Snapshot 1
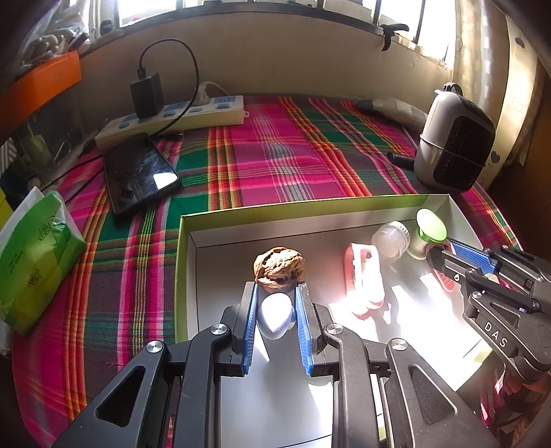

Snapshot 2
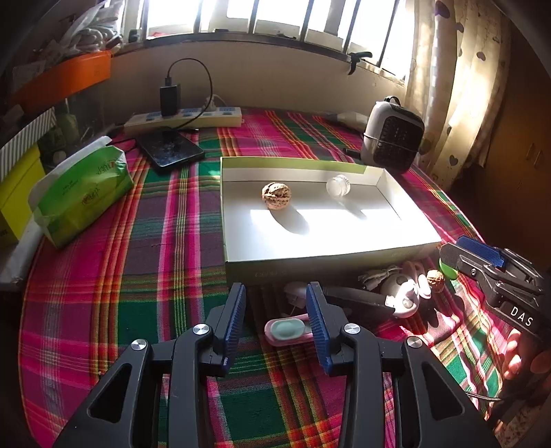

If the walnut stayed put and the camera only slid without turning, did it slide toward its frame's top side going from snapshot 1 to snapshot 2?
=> no
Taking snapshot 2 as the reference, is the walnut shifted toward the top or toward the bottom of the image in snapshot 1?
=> toward the bottom
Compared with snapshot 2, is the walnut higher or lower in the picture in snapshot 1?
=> lower
